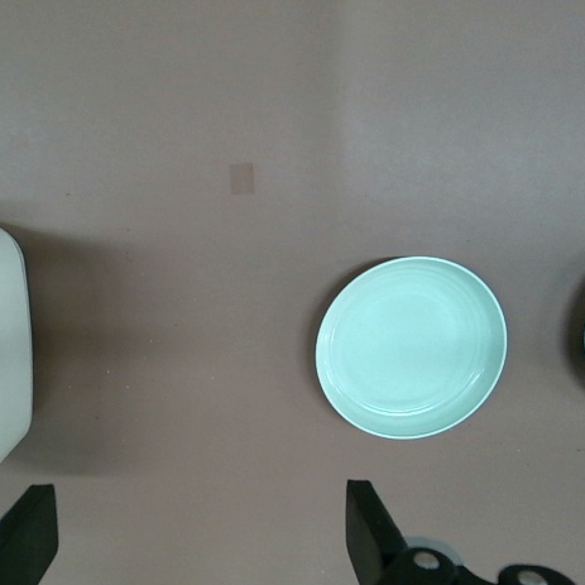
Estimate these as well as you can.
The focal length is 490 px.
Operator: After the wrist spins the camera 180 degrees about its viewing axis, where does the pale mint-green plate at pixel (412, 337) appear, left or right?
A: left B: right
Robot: A: left
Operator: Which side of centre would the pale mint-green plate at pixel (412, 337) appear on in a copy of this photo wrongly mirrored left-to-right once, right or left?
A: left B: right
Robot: A: left
